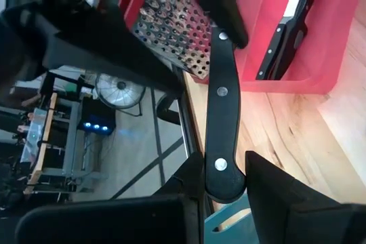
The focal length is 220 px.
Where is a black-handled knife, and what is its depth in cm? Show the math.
Pixel: (220, 102)
Endpoints: (206, 114), (239, 114)
Size in the image = 239 − 206 = 33 px
Real size ≈ 1.7 cm
Distance from the camera = focal length × real size / size in the image = 220 × 1.7 / 33 = 11.3 cm
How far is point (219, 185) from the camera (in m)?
0.10
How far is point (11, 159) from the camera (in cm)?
286.8
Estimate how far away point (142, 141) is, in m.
2.62
